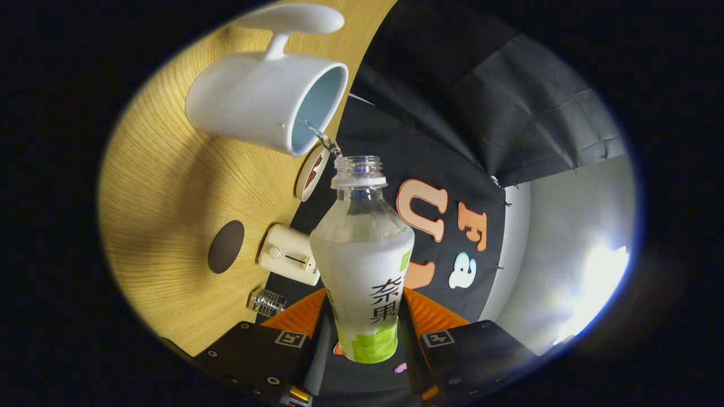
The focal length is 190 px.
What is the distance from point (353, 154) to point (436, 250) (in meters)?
0.618

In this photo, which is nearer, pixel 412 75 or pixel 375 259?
pixel 375 259

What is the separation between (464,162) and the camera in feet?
3.363

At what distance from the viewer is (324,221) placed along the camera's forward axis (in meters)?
0.094

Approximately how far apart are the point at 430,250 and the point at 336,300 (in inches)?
29.84

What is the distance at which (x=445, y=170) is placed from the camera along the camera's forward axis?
0.937m

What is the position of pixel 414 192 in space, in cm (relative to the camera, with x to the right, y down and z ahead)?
(21.9, -9.7, 82.9)

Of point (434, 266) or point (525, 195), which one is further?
point (525, 195)

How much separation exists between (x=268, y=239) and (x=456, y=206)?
2.941 ft

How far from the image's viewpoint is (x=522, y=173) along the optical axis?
977mm

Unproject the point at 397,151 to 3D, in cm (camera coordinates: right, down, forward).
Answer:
(14.9, -33.4, 85.3)

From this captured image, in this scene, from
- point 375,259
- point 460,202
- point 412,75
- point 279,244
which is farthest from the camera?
point 460,202

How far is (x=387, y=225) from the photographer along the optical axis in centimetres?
8.9

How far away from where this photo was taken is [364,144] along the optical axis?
803mm

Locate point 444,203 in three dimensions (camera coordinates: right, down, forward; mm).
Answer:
(396, -45, 881)

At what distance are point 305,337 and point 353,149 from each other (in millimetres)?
810

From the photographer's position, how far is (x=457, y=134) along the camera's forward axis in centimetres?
87.6

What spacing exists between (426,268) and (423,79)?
39.81 inches

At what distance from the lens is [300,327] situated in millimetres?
78

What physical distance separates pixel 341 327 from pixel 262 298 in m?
0.416

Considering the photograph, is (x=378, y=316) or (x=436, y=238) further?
(x=436, y=238)

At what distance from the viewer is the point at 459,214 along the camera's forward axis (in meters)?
0.908

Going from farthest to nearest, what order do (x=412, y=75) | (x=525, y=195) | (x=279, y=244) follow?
(x=525, y=195) > (x=412, y=75) > (x=279, y=244)
